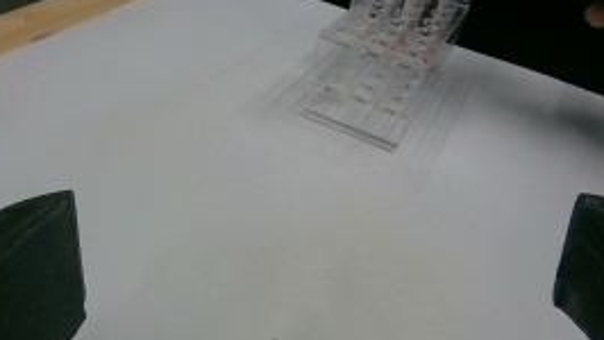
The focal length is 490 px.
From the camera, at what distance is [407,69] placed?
1.168 feet

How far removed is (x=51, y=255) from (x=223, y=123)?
306 millimetres

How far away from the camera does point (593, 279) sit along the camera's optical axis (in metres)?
0.081

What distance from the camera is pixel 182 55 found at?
447 mm

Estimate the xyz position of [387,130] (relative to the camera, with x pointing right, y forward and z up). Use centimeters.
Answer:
(6.7, 40.0, 3.1)

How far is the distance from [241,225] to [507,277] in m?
0.165

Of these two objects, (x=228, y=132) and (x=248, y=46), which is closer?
(x=228, y=132)

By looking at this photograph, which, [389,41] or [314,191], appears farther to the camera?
[389,41]

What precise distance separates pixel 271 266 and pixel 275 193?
2.44 inches

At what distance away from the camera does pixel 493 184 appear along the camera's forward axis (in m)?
0.377

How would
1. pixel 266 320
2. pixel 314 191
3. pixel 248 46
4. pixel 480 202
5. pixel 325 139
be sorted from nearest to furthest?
pixel 266 320, pixel 314 191, pixel 480 202, pixel 325 139, pixel 248 46

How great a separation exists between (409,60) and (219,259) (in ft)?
0.630

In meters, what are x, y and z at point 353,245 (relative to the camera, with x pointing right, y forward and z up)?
(0.031, 0.302, -0.047)

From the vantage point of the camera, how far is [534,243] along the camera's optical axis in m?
0.334

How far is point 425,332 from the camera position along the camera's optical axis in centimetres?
26.3

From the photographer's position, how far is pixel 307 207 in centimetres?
32.1

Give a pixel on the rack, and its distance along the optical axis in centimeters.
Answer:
[382, 69], 36.3 centimeters

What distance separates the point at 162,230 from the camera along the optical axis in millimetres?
284
